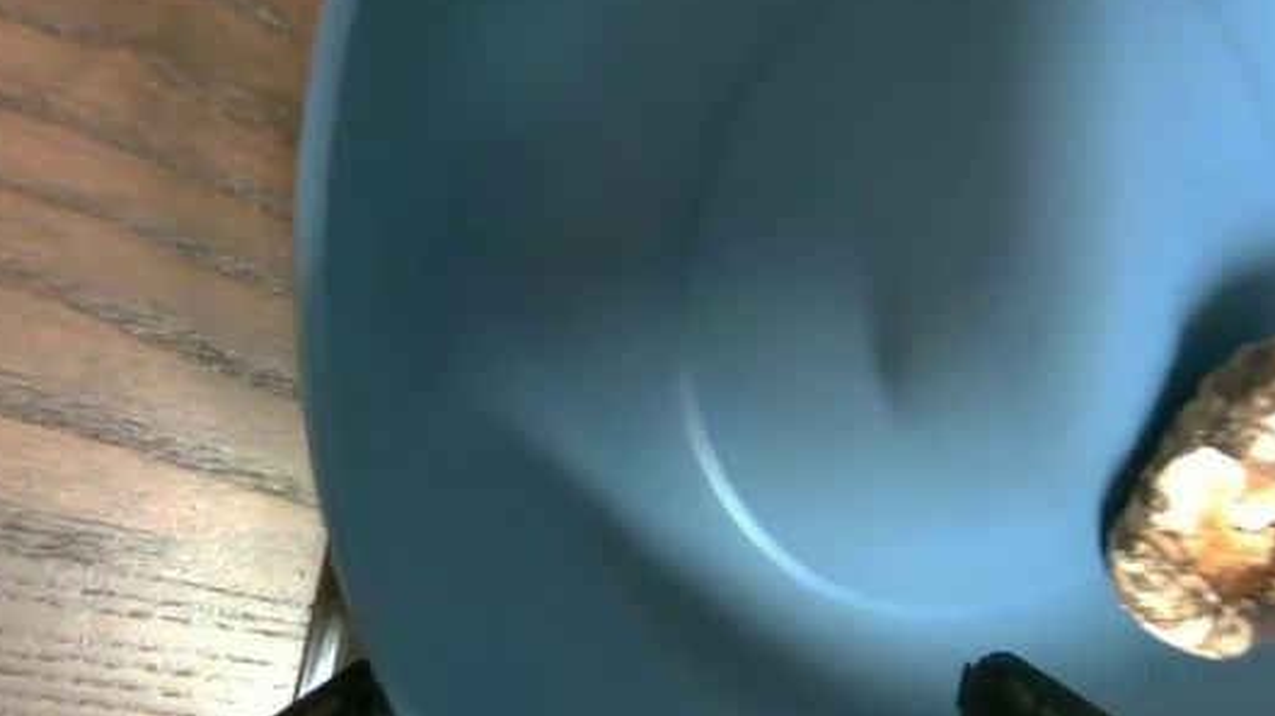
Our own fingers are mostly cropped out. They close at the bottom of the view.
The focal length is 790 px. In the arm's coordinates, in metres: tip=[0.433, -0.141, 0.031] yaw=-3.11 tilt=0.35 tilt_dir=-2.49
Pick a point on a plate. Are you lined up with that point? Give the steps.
Plate: pixel (789, 264)
Where the gripper would land: (651, 643)
Gap right in the image ~ 0.026 m
Gap up in the image ~ 0.050 m
Image right, in the arm's axes = (cos(yaw), sin(yaw)) = (cos(-3.11), sin(-3.11)) = (-1.000, -0.032)
Image up, in the arm's axes = (-sin(yaw), cos(yaw)) = (0.032, -1.000)
Move = gap right * image right + gap up * image up = 0.026 * (-1.000, -0.032) + 0.050 * (0.032, -1.000) = (-0.024, -0.051) m
Goal = tip + move = (0.433, -0.141) + (-0.024, -0.051) = (0.409, -0.192) m
Distance to move = sqrt((-0.024)**2 + (-0.051)**2) = 0.056 m
Lined up (within 0.02 m)? 0.056 >= 0.02, so no
